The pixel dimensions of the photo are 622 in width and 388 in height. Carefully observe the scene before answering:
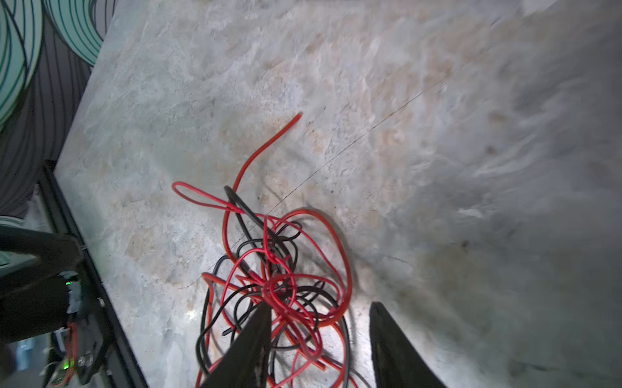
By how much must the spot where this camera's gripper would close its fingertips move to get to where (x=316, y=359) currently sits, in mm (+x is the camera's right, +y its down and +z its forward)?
(-1, 47, 41)

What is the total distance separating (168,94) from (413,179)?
0.29 metres

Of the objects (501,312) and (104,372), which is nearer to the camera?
(501,312)

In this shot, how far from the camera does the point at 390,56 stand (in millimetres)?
149

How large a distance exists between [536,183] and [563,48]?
0.07m

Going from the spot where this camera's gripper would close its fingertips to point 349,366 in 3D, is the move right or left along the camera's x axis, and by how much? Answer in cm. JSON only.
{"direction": "right", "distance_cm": 1.9}

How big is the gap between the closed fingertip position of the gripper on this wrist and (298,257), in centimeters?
6.6

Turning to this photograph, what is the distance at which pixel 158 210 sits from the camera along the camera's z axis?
24.2 centimetres

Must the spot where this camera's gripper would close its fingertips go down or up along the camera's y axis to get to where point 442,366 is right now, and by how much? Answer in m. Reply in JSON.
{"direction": "down", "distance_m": 0.036}

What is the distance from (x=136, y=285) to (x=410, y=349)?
292 mm

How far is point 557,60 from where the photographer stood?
11.1cm

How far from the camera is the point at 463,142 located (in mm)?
125

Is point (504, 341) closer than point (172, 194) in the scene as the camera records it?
Yes

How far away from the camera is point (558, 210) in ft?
0.34

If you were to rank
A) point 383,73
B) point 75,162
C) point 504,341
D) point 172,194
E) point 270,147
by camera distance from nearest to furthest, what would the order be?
point 504,341
point 383,73
point 270,147
point 172,194
point 75,162

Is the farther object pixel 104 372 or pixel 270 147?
pixel 104 372

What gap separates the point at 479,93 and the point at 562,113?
3.7 centimetres

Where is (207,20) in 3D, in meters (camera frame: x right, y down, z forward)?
(-0.123, -0.182, 0.247)

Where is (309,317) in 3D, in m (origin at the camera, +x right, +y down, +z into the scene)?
(-0.004, 0.076, 0.141)

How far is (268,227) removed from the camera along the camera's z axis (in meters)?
0.16

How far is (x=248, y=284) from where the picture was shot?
171 millimetres

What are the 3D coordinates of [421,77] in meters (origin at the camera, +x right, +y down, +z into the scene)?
(0.067, -0.068, 0.139)

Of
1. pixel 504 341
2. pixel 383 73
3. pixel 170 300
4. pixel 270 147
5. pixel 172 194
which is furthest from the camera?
pixel 172 194

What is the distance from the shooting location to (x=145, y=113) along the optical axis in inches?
11.07

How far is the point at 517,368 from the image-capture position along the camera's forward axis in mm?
104

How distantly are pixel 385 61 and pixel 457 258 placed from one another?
0.411ft

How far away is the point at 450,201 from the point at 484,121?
0.149 ft
